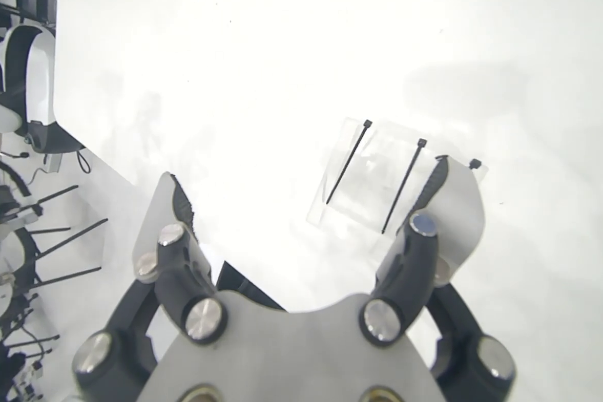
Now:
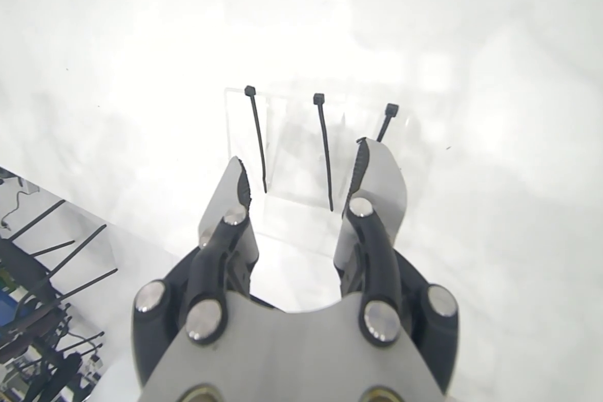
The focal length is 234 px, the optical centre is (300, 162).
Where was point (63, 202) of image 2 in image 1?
[76, 187]
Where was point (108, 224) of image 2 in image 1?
[110, 219]
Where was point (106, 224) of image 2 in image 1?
[108, 218]
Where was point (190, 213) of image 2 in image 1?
[250, 216]
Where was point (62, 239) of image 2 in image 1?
[60, 224]
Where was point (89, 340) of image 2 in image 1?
[40, 342]
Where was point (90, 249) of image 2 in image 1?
[83, 241]
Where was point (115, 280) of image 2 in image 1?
[94, 279]
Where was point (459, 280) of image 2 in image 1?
[497, 324]
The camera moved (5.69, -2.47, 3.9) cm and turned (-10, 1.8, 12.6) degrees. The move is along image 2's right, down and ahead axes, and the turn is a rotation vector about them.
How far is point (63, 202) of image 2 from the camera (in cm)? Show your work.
In image 1: (76, 187)
Lens distortion: too large to triangulate
Depth by eye ≈ 183.1 cm
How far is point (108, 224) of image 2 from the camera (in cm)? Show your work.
In image 1: (110, 219)
Lens distortion: too large to triangulate
Depth by eye ≈ 172.4 cm
